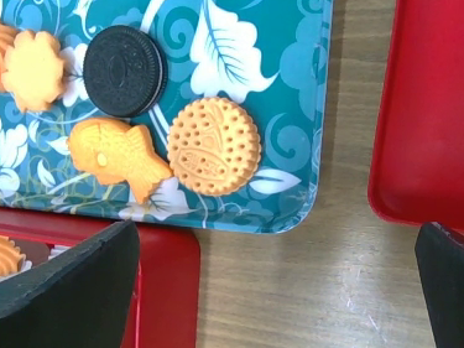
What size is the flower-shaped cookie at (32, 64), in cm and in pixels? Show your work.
True span ≈ 4.2 cm
Edges: (32, 31), (32, 110)
Span in pixels = 110 - 31 = 79 px
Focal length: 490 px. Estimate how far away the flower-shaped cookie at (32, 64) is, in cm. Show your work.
Distance = focal length * true span / span in pixels = 490 * 4.2 / 79 = 26.1 cm
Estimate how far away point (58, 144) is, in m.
0.278
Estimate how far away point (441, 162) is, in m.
0.214
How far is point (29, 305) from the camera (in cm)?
9.3
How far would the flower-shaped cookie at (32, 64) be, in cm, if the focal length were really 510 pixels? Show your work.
Distance = focal length * true span / span in pixels = 510 * 4.2 / 79 = 27.1 cm
